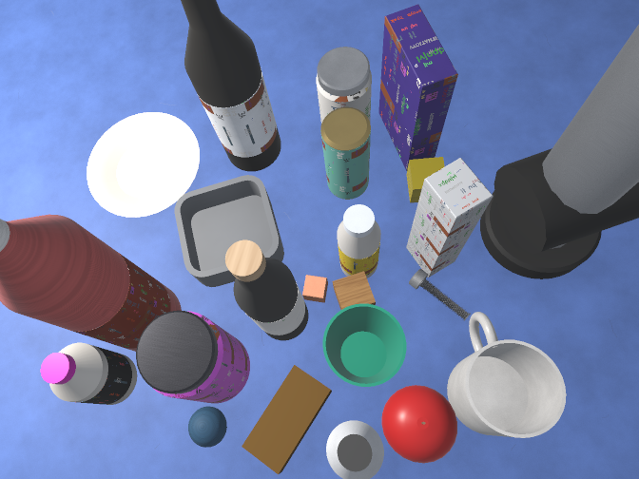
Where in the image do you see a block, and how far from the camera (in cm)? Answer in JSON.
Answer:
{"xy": [353, 291], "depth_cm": 58.2}

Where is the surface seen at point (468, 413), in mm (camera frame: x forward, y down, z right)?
(501, 167, 141)

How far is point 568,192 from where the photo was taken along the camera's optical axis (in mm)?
469

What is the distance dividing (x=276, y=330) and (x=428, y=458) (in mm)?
194

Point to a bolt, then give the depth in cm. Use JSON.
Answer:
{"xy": [425, 284], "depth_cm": 60.3}

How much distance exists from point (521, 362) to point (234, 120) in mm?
399

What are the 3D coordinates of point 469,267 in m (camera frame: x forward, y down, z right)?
(0.621, 0.033, 0.176)

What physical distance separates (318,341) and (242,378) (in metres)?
0.100

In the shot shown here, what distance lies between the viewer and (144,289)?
1.686ft

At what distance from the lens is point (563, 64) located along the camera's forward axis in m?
0.705

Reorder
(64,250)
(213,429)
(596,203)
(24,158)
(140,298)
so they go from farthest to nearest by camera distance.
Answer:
(24,158) → (213,429) → (140,298) → (596,203) → (64,250)

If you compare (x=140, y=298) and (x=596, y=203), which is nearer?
(x=596, y=203)

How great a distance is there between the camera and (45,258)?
0.374m

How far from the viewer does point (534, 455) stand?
21.62 inches

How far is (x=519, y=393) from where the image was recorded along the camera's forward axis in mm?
567

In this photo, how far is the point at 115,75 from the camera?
2.493ft

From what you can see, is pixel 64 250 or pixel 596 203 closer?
pixel 64 250

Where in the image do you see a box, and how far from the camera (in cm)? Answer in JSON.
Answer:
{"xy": [414, 85], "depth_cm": 52.3}

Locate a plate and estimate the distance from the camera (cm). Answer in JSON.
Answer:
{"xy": [143, 164], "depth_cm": 69.8}

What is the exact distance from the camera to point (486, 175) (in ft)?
2.164

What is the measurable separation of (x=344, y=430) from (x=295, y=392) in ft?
0.311
